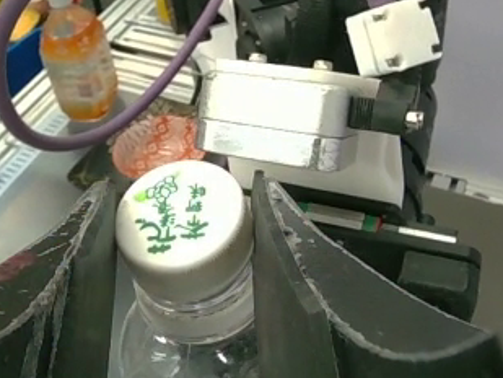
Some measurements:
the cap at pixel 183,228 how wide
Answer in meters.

0.027 meters

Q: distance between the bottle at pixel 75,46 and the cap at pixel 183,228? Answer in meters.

0.771 meters

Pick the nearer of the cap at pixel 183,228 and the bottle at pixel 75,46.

the cap

